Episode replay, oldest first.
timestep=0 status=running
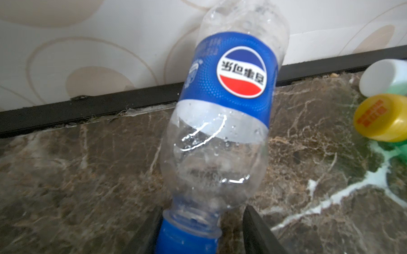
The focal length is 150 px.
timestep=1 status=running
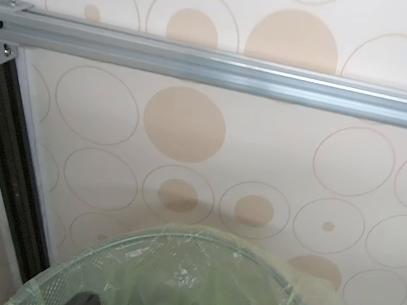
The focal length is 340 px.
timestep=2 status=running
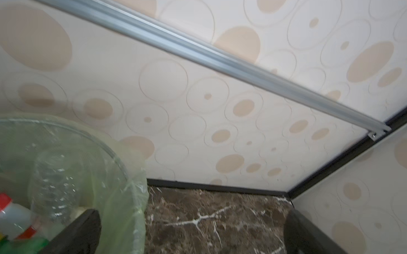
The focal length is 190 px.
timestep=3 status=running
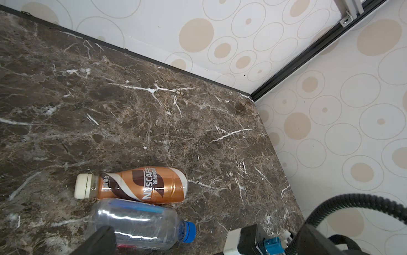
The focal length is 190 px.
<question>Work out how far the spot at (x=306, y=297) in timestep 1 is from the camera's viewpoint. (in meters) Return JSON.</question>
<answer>{"result_m": 0.297}</answer>
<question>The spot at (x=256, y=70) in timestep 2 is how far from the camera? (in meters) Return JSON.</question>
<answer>{"result_m": 0.385}</answer>
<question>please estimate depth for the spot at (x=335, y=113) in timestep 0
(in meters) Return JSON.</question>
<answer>{"result_m": 0.141}</answer>
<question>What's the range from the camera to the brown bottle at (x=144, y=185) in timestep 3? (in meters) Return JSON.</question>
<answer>{"result_m": 0.284}</answer>
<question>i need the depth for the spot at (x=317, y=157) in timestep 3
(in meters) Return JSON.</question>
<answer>{"result_m": 0.683}</answer>
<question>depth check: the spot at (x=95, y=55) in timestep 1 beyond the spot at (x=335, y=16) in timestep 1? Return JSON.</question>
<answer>{"result": true}</answer>
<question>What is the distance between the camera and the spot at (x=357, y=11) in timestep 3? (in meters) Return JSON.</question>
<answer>{"result_m": 0.583}</answer>
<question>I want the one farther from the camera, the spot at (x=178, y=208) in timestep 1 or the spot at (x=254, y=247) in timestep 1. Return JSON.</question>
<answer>{"result": "spot at (x=178, y=208) in timestep 1"}</answer>
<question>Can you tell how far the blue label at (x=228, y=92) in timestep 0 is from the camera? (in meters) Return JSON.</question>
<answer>{"result_m": 0.072}</answer>
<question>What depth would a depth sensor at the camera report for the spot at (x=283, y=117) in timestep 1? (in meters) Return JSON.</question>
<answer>{"result_m": 0.402}</answer>
